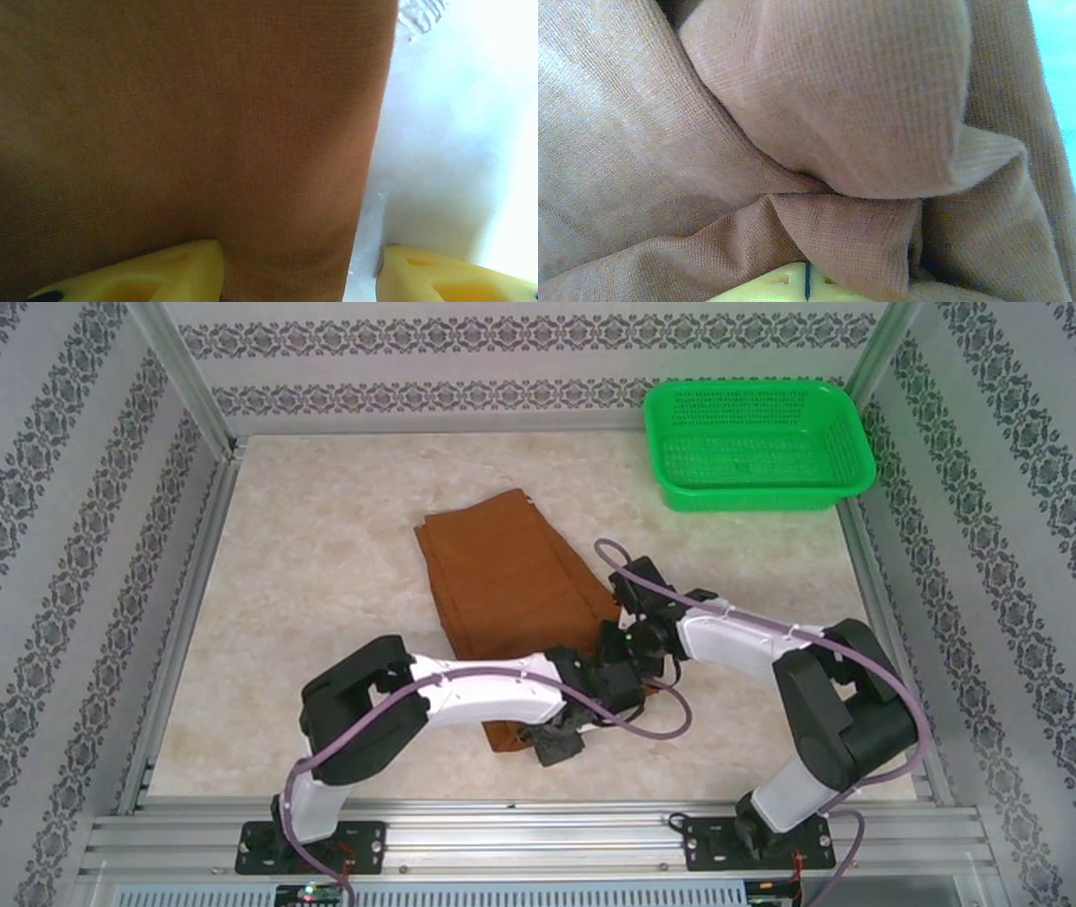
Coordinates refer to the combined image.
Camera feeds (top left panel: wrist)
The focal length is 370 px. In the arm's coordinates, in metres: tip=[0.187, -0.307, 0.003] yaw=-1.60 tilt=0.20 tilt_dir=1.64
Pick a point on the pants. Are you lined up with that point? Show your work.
Pants: pixel (187, 81)
Going straight down, the gripper lands at: (296, 254)
Offset right in the image ≈ -0.020 m
Offset up in the image ≈ 0.048 m
Image right, in the arm's axes = (cos(yaw), sin(yaw)) = (cos(-1.60), sin(-1.60)) = (-0.029, -1.000)
Image up, in the arm's axes = (-sin(yaw), cos(yaw)) = (1.000, -0.029)
Move = offset right × image right + offset up × image up = -0.020 × (-0.029, -1.000) + 0.048 × (1.000, -0.029) = (0.049, 0.019) m
Target = tip + move = (0.187, -0.307) + (0.049, 0.019) = (0.236, -0.288) m
Length of the move = √(0.049² + 0.019²) = 0.053 m
Lined up (within 0.02 m)? 0.053 ≥ 0.02, so no
